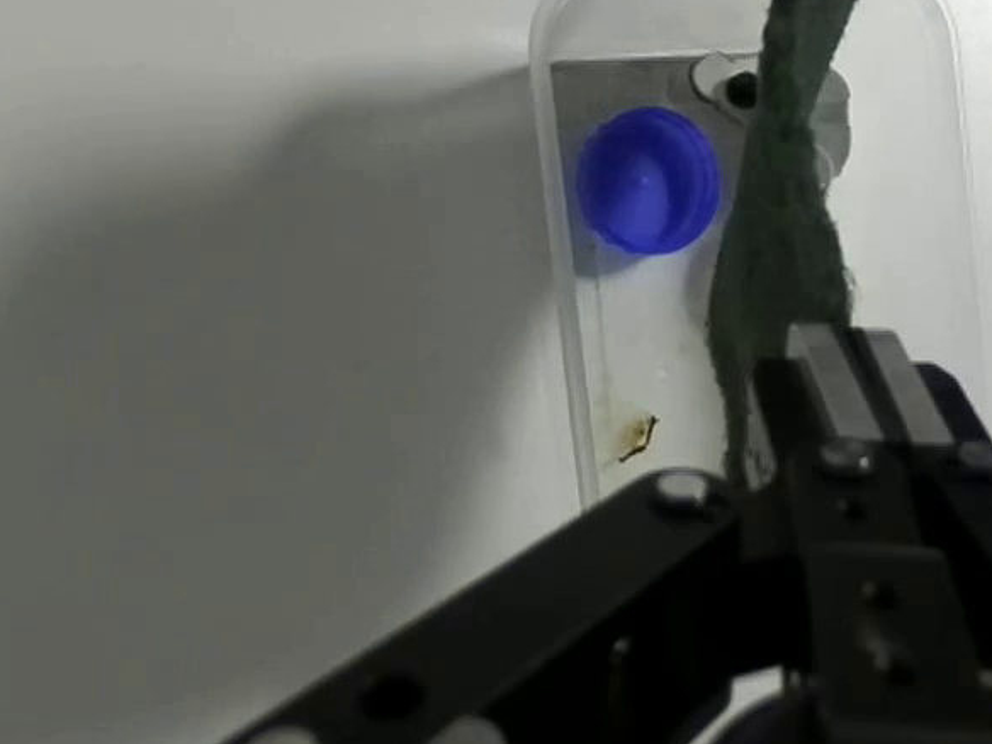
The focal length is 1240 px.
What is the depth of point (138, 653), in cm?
29.0
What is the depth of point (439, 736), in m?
0.09
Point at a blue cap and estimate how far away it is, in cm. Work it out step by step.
Location: (646, 174)
Edges: (648, 107), (648, 253)
Size in pixels = 253 - 107 = 146 px
True size ≈ 3.8 cm
Depth = focal length × true size / size in pixels = 1240 × 3.8 / 146 = 32.3 cm
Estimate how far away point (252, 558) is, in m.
0.30
